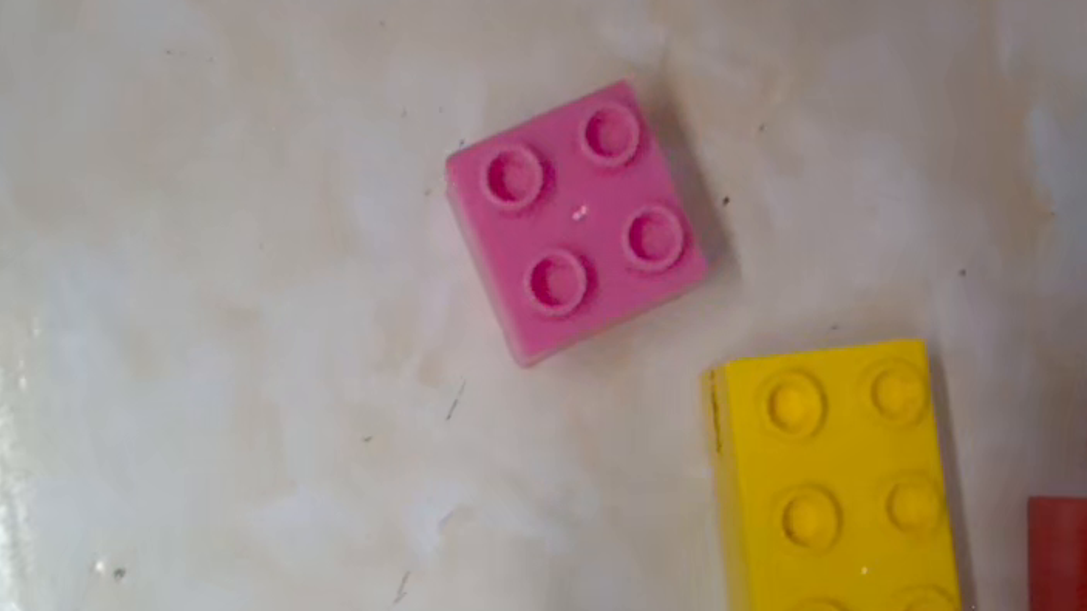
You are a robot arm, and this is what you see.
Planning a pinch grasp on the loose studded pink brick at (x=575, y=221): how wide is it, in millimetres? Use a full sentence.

The width of the loose studded pink brick at (x=575, y=221) is 34mm.

